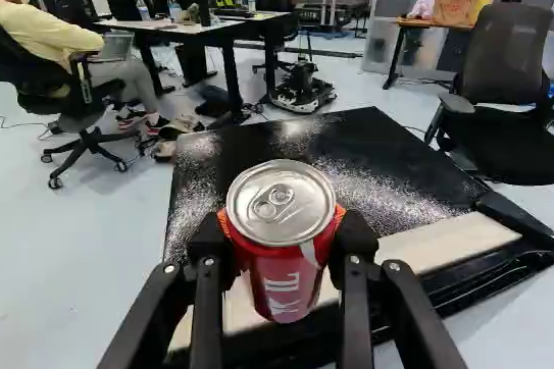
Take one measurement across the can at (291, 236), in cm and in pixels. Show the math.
Actual size ≈ 6.8 cm
Opposite edges: (237, 259), (342, 216)
Size in the image = √((342 − 237)² + (259 − 216)²) = 113 px
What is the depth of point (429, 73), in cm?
307.1
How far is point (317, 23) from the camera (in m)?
5.443
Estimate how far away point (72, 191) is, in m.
1.521
